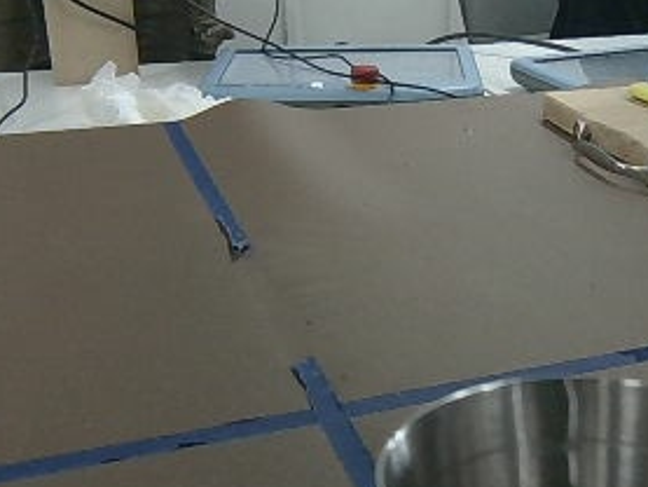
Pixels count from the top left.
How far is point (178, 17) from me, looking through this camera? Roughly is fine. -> 1726 mm.
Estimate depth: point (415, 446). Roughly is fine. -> 192 mm.
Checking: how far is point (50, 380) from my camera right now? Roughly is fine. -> 407 mm.
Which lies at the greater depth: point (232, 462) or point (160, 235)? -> Point (160, 235).
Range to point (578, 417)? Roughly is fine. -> 201 mm.
